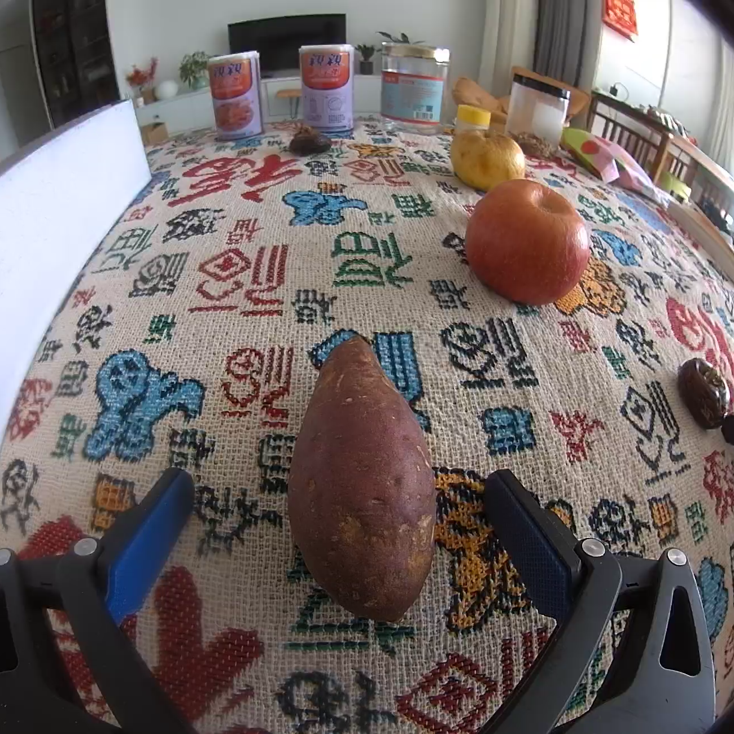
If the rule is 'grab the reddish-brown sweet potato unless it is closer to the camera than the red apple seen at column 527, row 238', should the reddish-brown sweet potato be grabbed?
No.
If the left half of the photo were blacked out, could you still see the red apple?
Yes.
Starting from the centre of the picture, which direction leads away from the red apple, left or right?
Left.
